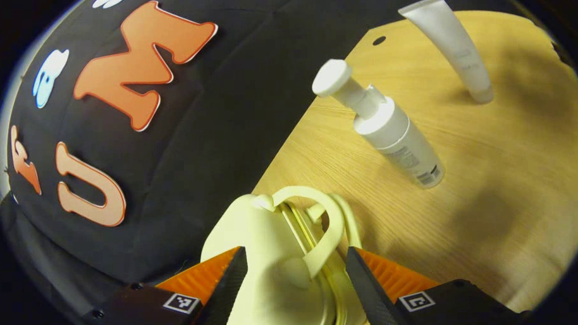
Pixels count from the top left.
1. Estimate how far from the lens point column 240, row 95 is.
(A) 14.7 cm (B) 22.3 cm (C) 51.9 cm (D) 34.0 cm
C
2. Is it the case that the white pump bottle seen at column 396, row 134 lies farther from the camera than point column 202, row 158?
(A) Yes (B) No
B
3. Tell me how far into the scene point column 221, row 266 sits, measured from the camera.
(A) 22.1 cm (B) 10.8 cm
B
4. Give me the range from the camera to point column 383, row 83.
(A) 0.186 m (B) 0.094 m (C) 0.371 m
C
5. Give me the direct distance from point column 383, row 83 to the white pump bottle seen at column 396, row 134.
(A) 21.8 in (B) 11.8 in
B
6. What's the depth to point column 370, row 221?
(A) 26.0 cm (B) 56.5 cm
A
